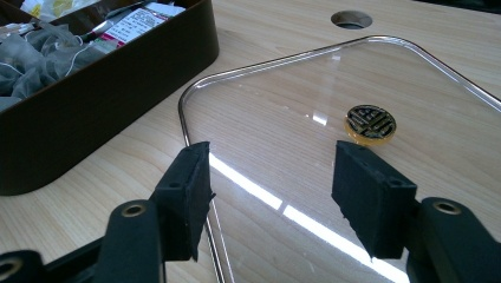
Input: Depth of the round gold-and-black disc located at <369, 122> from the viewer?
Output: 174 mm
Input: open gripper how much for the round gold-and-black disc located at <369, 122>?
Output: 33 mm
